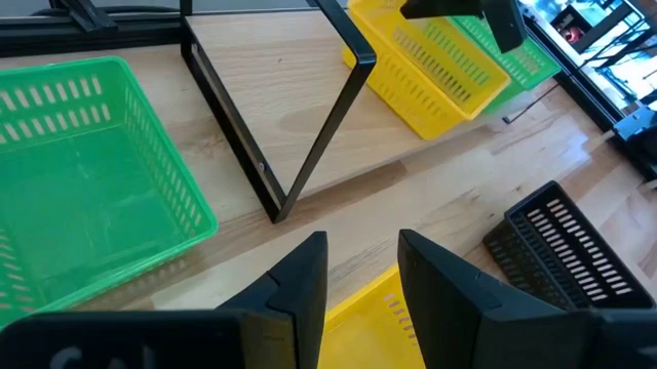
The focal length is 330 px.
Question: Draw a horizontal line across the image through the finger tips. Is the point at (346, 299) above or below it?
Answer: The point at (346, 299) appears below the finger tips in the image.

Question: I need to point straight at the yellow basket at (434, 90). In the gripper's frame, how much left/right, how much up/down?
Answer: Aligning the claw with the yellow basket at (434, 90) in the end effector's frame takes 3.2 inches to the right and 1.4 inches up.

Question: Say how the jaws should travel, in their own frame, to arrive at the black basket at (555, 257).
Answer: 9.9 inches to the right, 6.0 inches down and 9.4 inches forward, gripper frame.

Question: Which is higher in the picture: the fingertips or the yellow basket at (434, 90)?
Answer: The yellow basket at (434, 90) is higher in the picture.

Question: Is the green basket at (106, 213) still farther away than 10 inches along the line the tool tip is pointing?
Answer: no

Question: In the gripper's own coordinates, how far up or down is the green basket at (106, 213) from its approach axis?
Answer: For the arm to point straight at the green basket at (106, 213), its up/down shift in the gripper frame is 1.8 inches down.

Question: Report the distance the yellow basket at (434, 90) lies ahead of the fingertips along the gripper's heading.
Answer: Around 8.2 inches forward.

